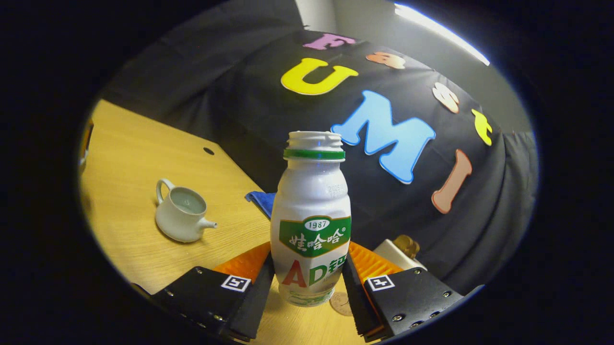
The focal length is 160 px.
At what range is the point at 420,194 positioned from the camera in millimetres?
462

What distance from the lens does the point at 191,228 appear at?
0.454ft

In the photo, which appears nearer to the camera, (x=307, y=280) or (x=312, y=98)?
(x=307, y=280)

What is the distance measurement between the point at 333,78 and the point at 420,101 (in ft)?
1.374

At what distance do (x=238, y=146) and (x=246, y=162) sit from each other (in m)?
0.096

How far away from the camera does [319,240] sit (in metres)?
0.082

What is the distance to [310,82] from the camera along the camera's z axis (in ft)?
1.899

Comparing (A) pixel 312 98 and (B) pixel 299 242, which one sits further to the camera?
(A) pixel 312 98

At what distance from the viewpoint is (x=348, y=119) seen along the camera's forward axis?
0.521 m

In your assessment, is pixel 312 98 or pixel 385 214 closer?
pixel 385 214

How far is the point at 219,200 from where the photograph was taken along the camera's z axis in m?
0.315

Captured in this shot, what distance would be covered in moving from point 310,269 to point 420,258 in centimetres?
69.3

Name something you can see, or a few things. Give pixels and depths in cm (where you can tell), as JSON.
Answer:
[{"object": "open teapot", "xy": [182, 220], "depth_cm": 12.7}, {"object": "brown knob", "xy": [403, 246], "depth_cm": 33.0}, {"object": "blue cloth", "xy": [261, 201], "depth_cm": 43.2}, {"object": "bottle", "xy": [311, 224], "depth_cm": 8.0}, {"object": "small round brown disc", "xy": [341, 303]}]

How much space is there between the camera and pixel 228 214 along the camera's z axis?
0.963 feet

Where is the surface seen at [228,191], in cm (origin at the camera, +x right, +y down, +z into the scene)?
(-22.2, 4.9, 38.5)

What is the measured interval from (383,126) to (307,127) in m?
0.289

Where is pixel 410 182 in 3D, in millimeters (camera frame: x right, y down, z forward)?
(374, 24, 468)

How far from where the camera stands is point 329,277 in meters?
0.095
